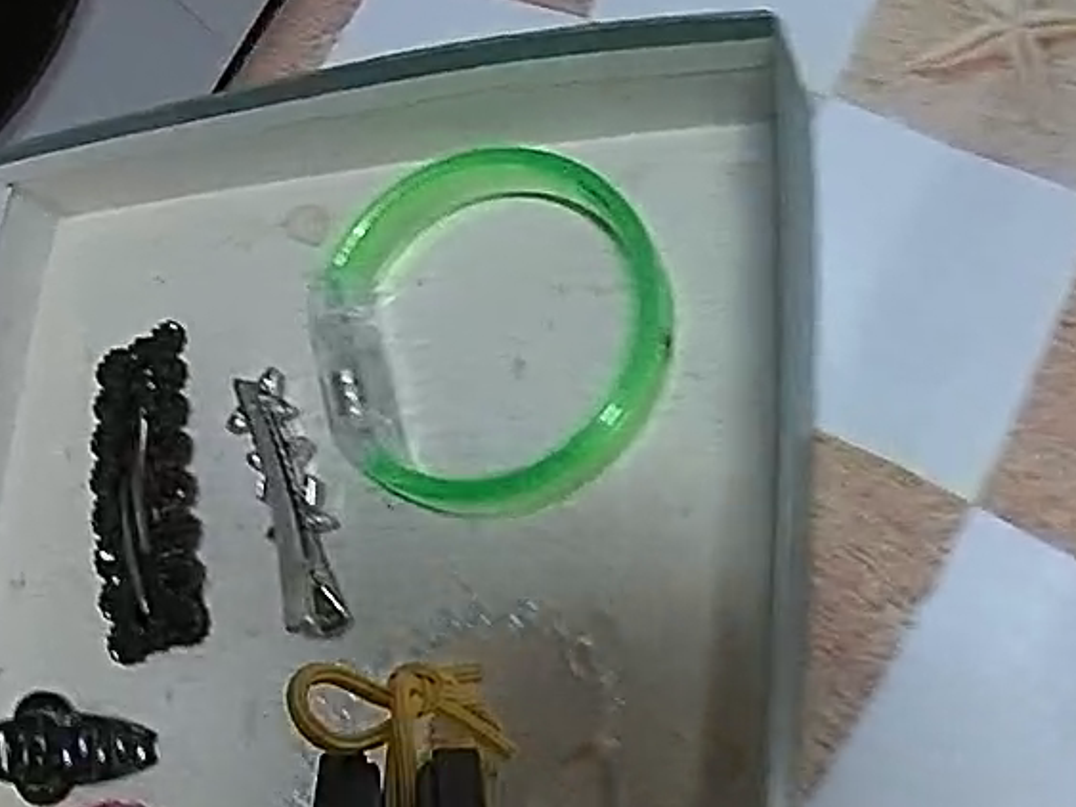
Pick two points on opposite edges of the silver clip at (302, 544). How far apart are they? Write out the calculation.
True size ~ 6.0 cm
Endpoints: (256, 380), (328, 633)
Size in the image = sqrt((328 - 256)**2 + (633 - 380)**2) = 263 px
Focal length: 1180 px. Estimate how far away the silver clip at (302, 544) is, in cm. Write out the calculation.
Distance from the camera = focal length * true size / size in the image = 1180 * 6.0 / 263 = 26.9 cm
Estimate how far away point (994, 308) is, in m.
0.20
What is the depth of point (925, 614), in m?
0.19
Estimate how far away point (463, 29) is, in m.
0.27
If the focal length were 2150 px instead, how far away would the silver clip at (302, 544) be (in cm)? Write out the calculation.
Distance from the camera = focal length * true size / size in the image = 2150 * 6.0 / 263 = 49.0 cm
